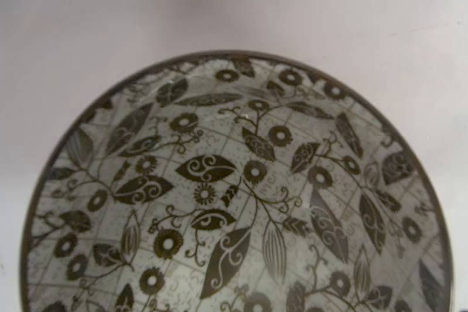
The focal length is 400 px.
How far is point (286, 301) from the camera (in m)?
0.138
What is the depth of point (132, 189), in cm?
12.6
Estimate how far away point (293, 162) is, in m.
0.136
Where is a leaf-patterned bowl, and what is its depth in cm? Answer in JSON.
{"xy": [238, 245], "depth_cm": 14.5}
